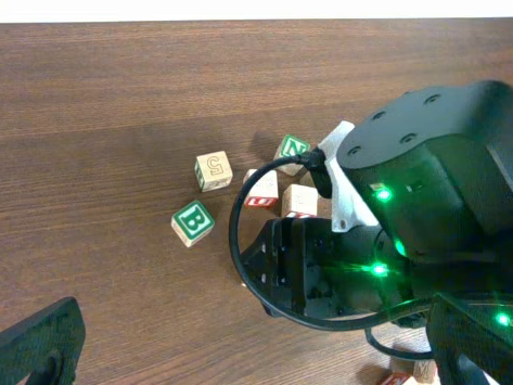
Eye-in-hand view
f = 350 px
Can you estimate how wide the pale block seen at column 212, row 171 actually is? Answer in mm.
35 mm.
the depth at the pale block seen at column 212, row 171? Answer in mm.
356 mm.
